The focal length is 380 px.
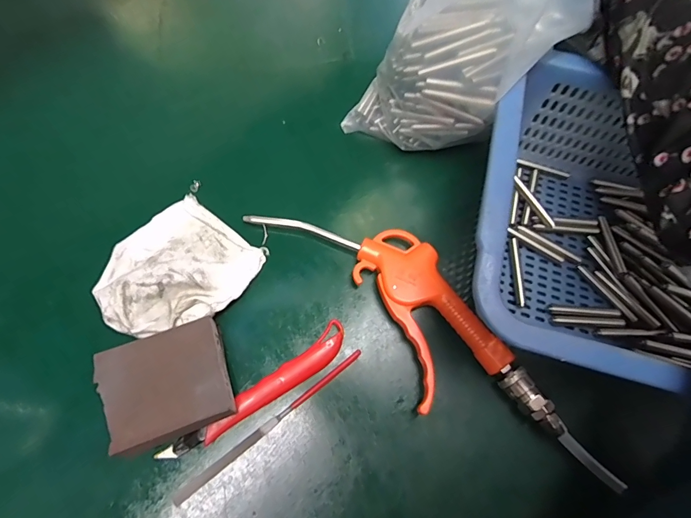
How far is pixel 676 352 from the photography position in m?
0.293

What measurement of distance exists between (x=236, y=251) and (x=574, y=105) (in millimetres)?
299

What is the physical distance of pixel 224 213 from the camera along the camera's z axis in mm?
1079

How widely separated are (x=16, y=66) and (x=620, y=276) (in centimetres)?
97.2

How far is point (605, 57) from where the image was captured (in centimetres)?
27.8

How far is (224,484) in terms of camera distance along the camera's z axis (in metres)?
0.269

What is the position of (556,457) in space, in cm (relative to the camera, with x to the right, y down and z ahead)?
(15.2, 14.2, 28.3)

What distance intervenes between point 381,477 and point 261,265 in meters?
0.180

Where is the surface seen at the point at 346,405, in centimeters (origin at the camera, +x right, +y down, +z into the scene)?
(0.1, 10.9, 29.0)

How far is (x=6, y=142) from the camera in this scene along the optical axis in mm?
716

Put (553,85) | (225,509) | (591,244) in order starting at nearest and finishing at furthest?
(225,509) < (553,85) < (591,244)

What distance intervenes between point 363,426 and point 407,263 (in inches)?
4.96

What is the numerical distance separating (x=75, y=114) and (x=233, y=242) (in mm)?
728

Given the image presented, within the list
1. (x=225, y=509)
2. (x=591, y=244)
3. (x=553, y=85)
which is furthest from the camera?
(x=591, y=244)

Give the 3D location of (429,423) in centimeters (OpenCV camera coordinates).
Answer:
(6.3, 12.3, 29.4)

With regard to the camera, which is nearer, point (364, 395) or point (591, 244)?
point (364, 395)

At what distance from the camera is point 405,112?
32.1 centimetres

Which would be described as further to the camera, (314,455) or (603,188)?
(603,188)

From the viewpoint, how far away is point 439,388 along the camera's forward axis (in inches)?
11.88

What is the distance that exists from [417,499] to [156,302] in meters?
0.234

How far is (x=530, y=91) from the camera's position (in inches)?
12.23

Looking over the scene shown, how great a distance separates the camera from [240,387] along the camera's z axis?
290 mm

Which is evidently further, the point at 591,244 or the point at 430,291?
the point at 591,244
